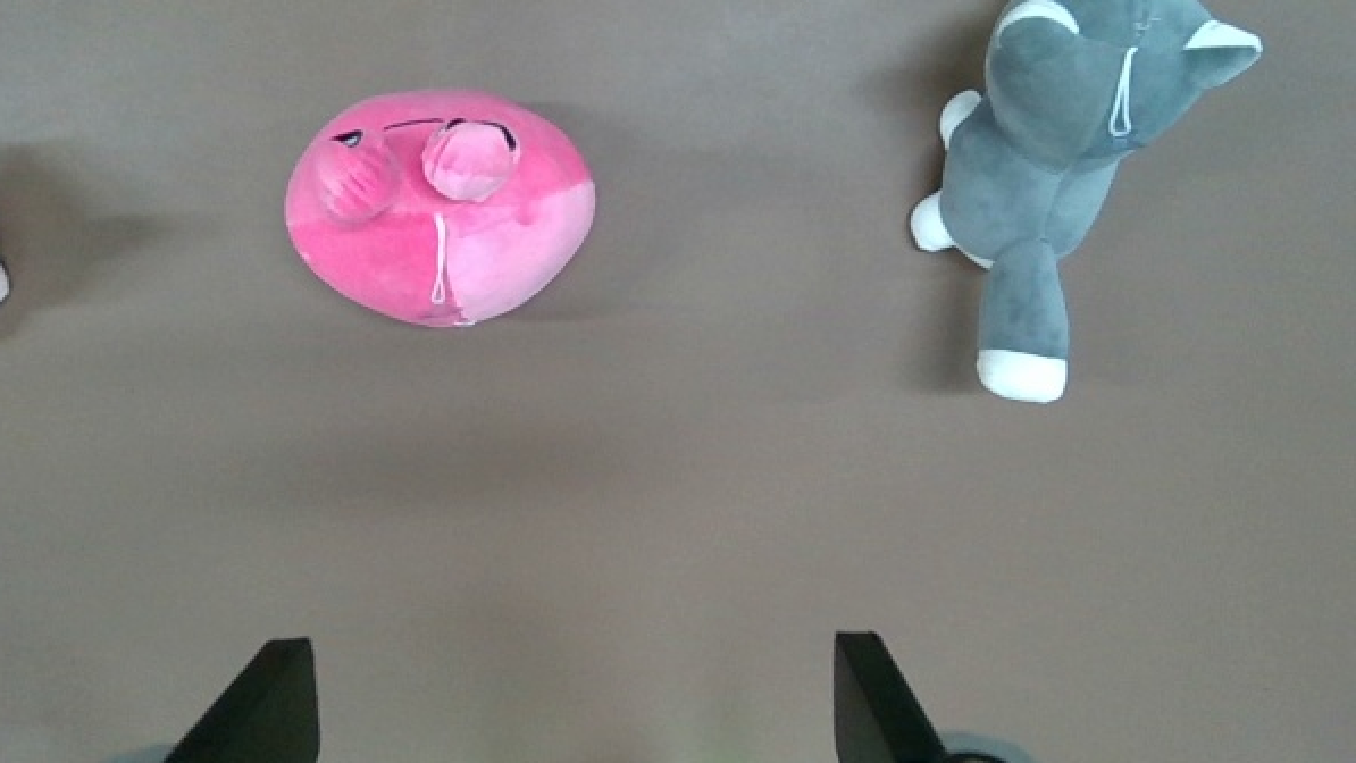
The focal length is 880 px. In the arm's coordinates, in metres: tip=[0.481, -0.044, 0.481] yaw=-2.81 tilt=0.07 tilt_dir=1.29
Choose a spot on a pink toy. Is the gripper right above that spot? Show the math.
Pink toy: pixel (444, 207)
Where the gripper would land: (638, 297)
Gap right in the picture ≈ -0.103 m
Gap up in the picture ≈ 0.072 m
Picture right, in the arm's axes = (cos(yaw), sin(yaw)) = (cos(-2.81), sin(-2.81)) = (-0.946, -0.326)
Picture up, in the arm's axes = (-sin(yaw), cos(yaw)) = (0.326, -0.946)
Move = gap right × picture right + gap up × picture up = -0.103 × (-0.946, -0.326) + 0.072 × (0.326, -0.946) = (0.121, -0.035) m
Target = tip + move = (0.481, -0.044) + (0.121, -0.035) = (0.602, -0.079) m
Distance to move = √(0.121² + (-0.035)²) = 0.126 m
Lined up (within 0.02 m)? 0.126 ≥ 0.02, so no
